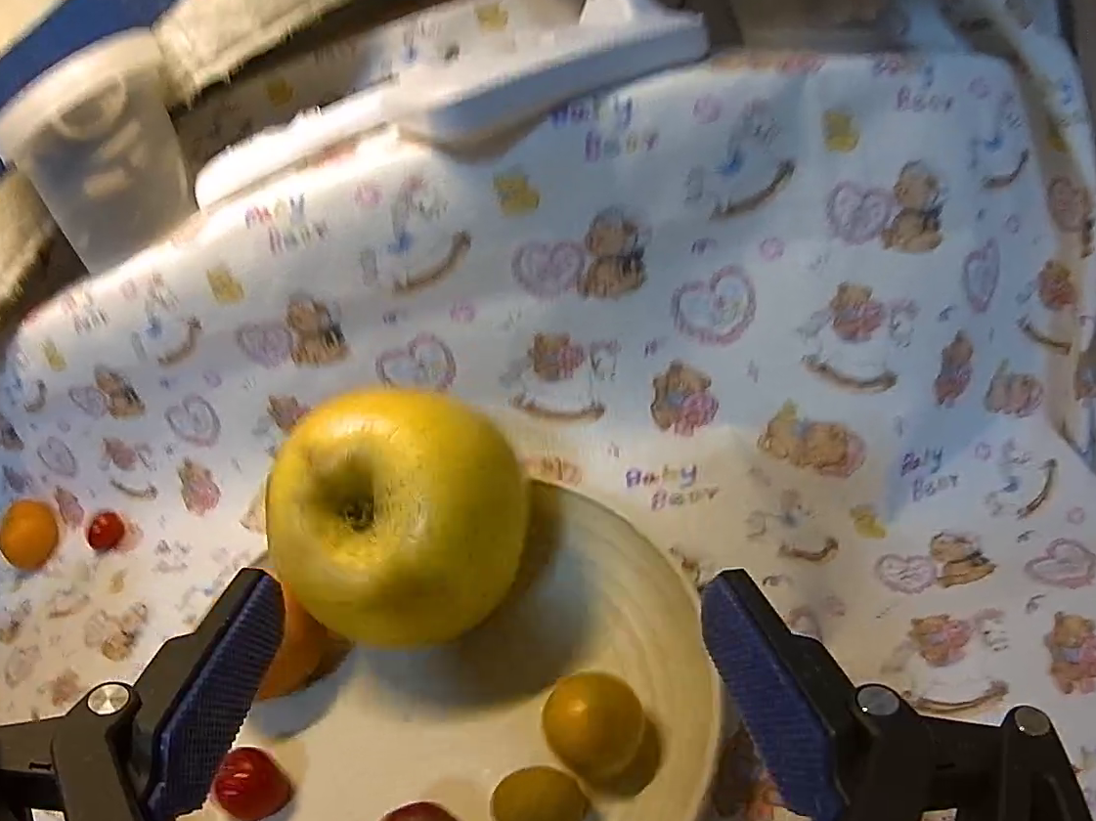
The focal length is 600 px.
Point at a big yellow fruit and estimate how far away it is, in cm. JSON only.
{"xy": [398, 504], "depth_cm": 16.8}
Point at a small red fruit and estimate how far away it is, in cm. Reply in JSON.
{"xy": [251, 787], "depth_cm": 15.6}
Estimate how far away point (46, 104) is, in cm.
19.6
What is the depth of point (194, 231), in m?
0.24
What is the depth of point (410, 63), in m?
0.28
